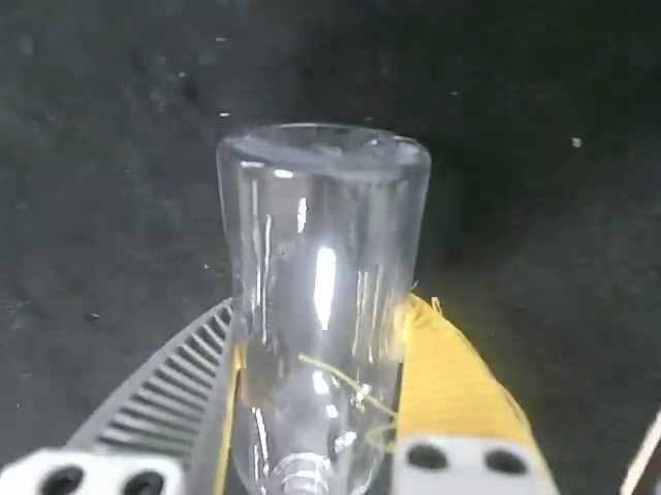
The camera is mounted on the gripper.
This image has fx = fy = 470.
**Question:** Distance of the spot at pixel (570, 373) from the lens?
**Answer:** 14.0 centimeters

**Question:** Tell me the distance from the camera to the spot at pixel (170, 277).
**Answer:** 15.9 centimeters

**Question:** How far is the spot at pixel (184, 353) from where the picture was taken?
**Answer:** 12.8 centimeters

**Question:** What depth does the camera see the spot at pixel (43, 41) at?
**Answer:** 13.8 centimeters

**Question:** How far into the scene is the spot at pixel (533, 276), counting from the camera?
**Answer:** 13.1 centimeters

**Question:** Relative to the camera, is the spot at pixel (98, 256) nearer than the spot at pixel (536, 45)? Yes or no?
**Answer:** no

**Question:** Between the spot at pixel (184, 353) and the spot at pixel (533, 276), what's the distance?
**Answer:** 9.9 centimeters

